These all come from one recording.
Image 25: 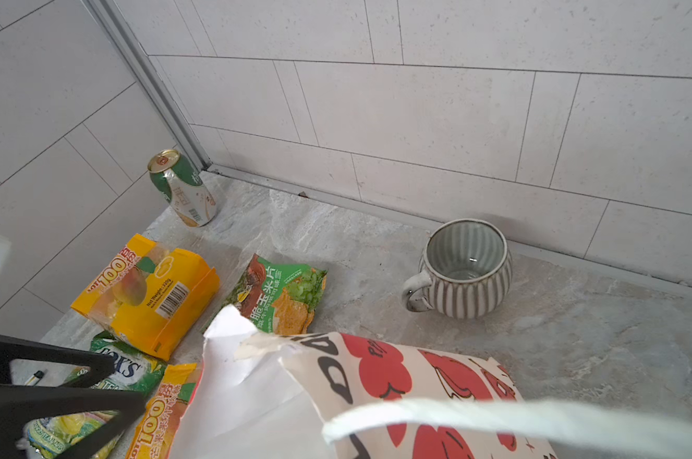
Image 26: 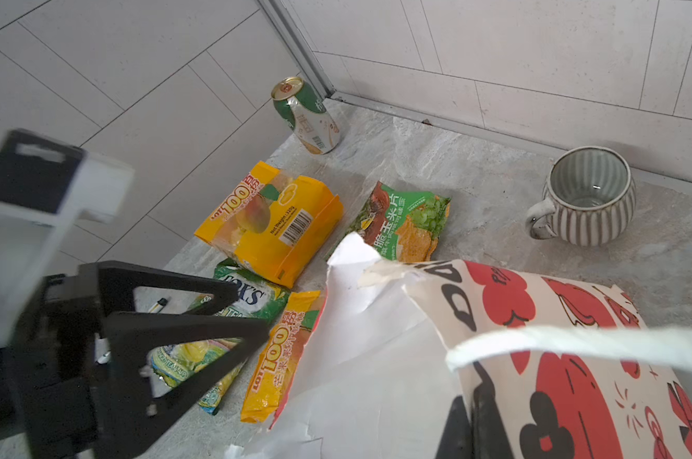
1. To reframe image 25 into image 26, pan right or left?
Left
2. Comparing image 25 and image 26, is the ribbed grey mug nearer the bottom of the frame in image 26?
No
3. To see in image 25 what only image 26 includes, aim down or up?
Down
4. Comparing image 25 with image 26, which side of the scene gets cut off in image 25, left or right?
Left
